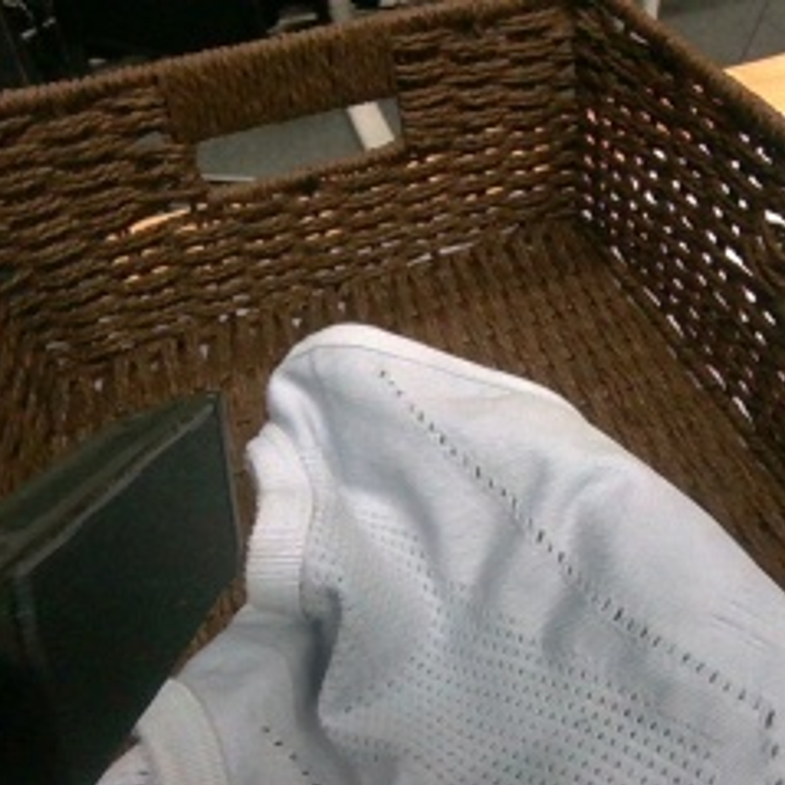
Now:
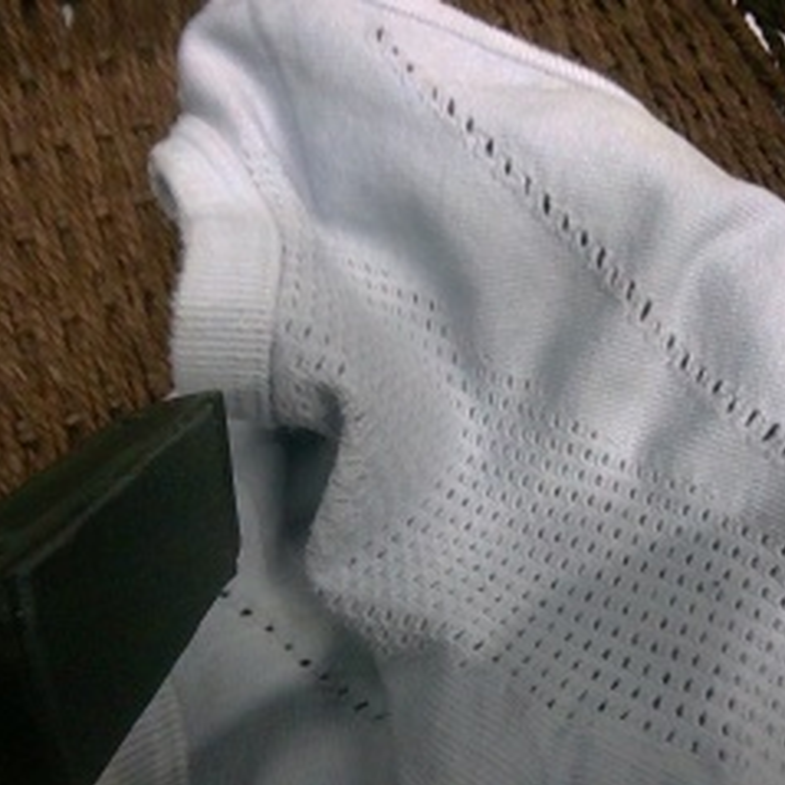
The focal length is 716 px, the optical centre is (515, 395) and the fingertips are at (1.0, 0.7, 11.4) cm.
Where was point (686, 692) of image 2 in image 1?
out of view
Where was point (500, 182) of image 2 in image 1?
[449, 459]
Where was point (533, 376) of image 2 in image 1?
[476, 583]
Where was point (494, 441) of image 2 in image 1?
[451, 629]
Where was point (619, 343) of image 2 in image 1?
[524, 559]
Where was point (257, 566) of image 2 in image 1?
[291, 717]
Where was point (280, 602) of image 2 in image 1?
[304, 743]
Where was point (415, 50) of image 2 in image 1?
[404, 382]
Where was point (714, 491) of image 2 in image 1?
[588, 657]
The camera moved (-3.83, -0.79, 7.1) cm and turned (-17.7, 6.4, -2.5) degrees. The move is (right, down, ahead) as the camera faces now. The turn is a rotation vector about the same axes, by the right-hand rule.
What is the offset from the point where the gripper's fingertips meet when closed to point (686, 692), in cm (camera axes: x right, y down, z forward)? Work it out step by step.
Match in image 1: out of view, so can't triangulate
Depth by eye ≈ 11.1 cm
Right of the camera = (x − centre x) × depth ÷ focal length = (686 − 515) × 11.1 ÷ 716 = 2.7 cm
Down from the camera = (y − centre y) × depth ÷ focal length = (692 − 395) × 11.1 ÷ 716 = 4.6 cm
Offset = (right, down, depth) − fingertips = (2.7, 4.6, 11.1) − (1.0, 0.7, 11.4) = (1.7, 3.9, -0.3) cm
If I closed now, would that point be between the fingertips? no
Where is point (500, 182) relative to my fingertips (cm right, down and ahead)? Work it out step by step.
Match in image 1: (449, 459)
Lens distortion: small
With the camera's turn undone = (449, 459) rotated by (17.7, -6.4, 2.5) degrees = (366, 229)
Shift in x = 366 − 500 = -134 px
Pixels from centre = 366 − 515 = -149 px
Depth = (focal length × move right − pixels from centre × move ahead) ÷ shift = (716 × (-3.83) − (-149) × 7.1) ÷ (-134) = (-2742.28 − (-1057.9)) ÷ (-134) = -1684.38 ÷ (-134) = 12.6 cm
Right of the camera = (x − centre x) × depth ÷ focal length = (500 − 515) × 12.6 ÷ 716 = -0.3 cm
Down from the camera = (y − centre y) × depth ÷ focal length = (182 − 395) × 12.6 ÷ 716 = -3.7 cm
Offset = (right, down, depth) − fingertips = (-0.3, -3.7, 12.6) − (1.0, 0.7, 11.4) = (-1.3, -4.4, 1.2) cm
If I closed now, would that point be between the fingertips? no
